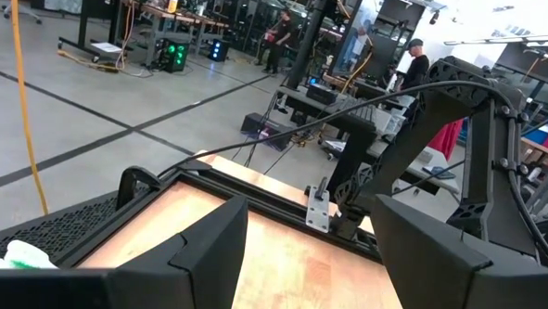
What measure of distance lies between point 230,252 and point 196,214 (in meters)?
0.494

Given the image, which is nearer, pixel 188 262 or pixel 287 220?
pixel 188 262

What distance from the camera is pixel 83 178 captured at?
5.933 ft

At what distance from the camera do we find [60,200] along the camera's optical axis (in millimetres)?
1595

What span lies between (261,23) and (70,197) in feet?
14.009

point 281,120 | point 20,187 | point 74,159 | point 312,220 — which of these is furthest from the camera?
point 281,120

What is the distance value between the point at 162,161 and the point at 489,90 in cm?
220.8

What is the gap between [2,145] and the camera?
6.011 feet

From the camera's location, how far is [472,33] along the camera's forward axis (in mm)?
4385

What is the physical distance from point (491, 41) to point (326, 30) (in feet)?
14.179

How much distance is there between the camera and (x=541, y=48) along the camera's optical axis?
4.135m

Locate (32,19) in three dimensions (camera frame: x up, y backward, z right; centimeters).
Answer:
(198.0, -441.2, -352.3)

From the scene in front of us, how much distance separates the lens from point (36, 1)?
4.310 meters

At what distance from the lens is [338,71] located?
117.1 cm

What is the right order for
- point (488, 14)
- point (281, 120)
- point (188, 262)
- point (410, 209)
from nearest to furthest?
point (188, 262) → point (410, 209) → point (281, 120) → point (488, 14)

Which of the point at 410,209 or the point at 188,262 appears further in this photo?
the point at 410,209

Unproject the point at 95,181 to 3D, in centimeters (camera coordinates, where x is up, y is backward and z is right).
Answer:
(-16.2, -181.9, -107.0)

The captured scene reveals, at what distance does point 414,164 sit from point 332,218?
64.3cm

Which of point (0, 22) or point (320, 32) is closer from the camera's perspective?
point (320, 32)

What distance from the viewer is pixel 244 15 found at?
197.88 inches

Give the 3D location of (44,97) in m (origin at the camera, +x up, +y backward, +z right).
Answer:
(0.472, -2.520, -1.911)

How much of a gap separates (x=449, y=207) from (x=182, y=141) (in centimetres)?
290.9

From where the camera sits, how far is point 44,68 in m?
3.033
